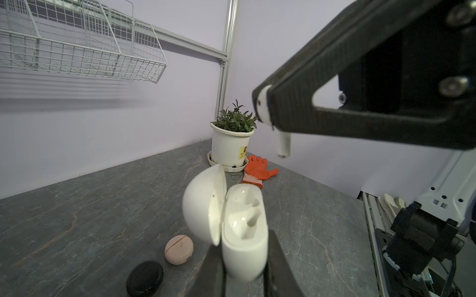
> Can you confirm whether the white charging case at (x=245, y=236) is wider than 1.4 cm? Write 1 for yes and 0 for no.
1
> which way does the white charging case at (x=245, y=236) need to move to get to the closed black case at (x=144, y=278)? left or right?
left
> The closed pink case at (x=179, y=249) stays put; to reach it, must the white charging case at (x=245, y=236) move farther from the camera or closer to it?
farther
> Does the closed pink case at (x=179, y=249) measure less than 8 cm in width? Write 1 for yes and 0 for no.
1
